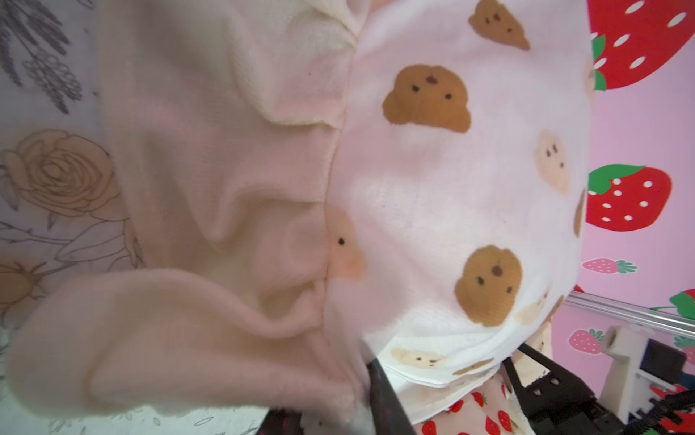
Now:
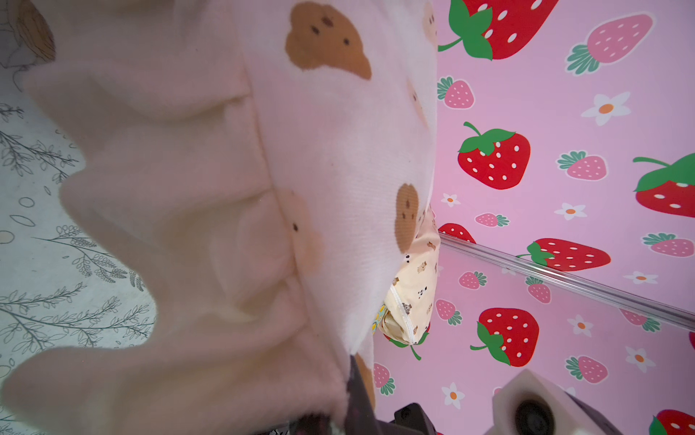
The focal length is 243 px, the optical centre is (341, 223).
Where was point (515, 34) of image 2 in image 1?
[642, 58]
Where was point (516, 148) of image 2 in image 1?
[647, 184]
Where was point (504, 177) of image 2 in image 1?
[628, 218]
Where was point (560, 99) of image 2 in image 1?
out of view
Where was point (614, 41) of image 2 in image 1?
out of view
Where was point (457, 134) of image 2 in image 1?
hidden
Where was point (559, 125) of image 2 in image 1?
out of view
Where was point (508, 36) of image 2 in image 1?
[630, 62]
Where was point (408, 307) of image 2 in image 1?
hidden
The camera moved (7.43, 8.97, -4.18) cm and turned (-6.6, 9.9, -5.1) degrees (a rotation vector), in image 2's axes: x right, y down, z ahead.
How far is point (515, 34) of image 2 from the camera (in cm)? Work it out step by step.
Same point in image 1: (642, 58)
Lens distortion: small, but non-square pixels can throw off triangulation
Depth by eye ≈ 43.4 cm
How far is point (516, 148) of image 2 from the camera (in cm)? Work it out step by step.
Same point in image 1: (647, 184)
Lens distortion: small
Corrected for the turn = (647, 184) rotated by (6.6, -9.9, 5.1) degrees = (564, 186)
Disparity in x = 564 - 516 = 48 px
Pixels from centre = 564 - 341 = 223 px
Depth = (focal length × move right - pixels from centre × move ahead) / disparity = (243 × 7.43 - 223 × (-4.18)) / 48 = (1805.49 - (-932.14)) / 48 = 2737.63 / 48 = 57.0 cm
